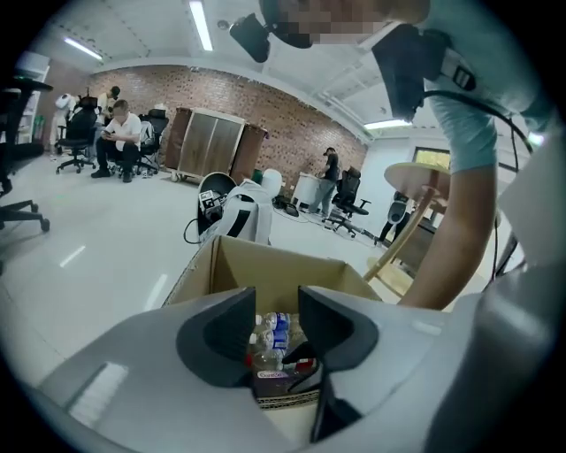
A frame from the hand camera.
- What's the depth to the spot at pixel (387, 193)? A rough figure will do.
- about 280 centimetres
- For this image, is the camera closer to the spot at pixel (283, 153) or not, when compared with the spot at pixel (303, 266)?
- no
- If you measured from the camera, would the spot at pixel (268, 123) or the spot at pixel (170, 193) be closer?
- the spot at pixel (170, 193)
